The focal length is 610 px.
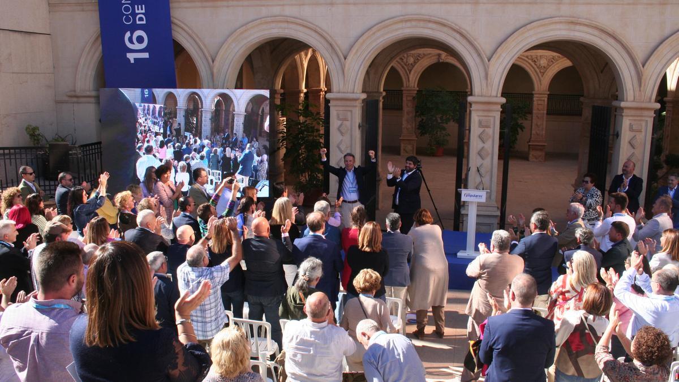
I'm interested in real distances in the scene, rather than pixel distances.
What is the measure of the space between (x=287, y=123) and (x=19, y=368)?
32.5 ft

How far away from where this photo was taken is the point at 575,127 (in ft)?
75.0

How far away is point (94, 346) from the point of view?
2.57 metres

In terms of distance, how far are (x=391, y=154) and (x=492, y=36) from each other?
12.6m

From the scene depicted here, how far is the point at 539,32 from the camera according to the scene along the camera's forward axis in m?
9.93

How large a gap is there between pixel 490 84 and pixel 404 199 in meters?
2.60

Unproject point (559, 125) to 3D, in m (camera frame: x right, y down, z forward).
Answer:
(8.30, -2.46, 23.09)

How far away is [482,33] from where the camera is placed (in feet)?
33.0

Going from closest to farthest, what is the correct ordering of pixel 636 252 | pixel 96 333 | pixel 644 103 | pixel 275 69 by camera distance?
pixel 96 333
pixel 636 252
pixel 644 103
pixel 275 69

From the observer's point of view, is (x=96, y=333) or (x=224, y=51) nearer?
(x=96, y=333)

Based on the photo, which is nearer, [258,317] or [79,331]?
[79,331]

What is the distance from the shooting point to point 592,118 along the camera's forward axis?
11742mm

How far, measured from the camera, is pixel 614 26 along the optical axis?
31.8 feet

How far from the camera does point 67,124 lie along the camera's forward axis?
12016 mm

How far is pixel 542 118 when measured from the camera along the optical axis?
70.4ft

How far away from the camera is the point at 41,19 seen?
11469 mm

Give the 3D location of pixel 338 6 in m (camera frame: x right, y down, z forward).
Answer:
(-0.01, -3.14, 10.39)

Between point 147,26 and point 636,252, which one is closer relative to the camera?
point 636,252

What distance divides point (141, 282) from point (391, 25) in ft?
27.7

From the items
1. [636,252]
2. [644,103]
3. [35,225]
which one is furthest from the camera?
[644,103]

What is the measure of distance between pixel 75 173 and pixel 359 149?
5.25 metres

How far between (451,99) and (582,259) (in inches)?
651

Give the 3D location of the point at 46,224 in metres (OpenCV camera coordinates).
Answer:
(-2.90, 0.34, 6.06)
